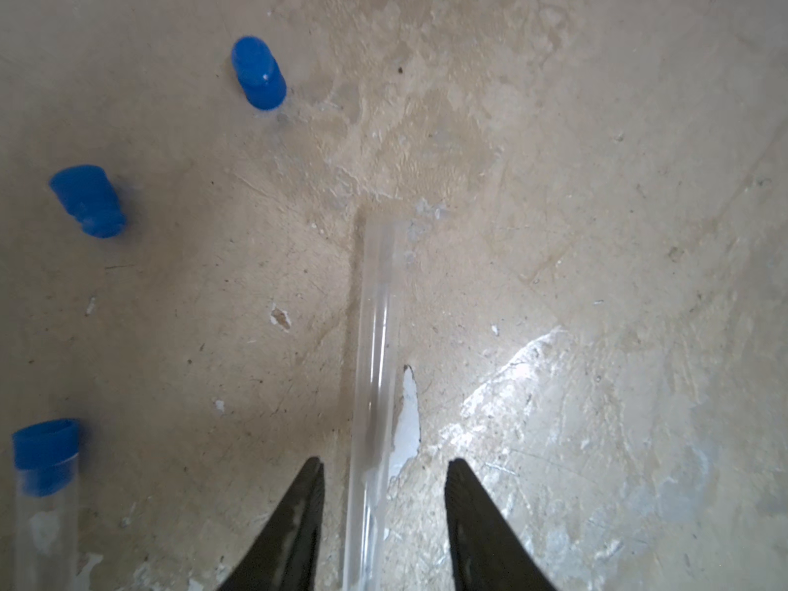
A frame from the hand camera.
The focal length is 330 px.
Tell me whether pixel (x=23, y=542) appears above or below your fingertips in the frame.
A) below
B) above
A) below

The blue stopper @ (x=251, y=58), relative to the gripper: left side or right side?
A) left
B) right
A) left

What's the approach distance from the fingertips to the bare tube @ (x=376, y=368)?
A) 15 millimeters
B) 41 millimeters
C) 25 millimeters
B) 41 millimeters

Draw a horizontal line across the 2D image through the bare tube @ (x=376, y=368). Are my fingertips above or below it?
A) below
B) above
A) below

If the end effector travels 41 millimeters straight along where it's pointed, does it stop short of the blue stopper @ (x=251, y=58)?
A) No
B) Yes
B) Yes

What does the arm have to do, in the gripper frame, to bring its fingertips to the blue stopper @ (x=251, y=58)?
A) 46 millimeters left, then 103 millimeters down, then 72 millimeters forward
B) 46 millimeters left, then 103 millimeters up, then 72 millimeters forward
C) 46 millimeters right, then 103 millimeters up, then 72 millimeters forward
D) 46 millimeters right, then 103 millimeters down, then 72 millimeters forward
B) 46 millimeters left, then 103 millimeters up, then 72 millimeters forward

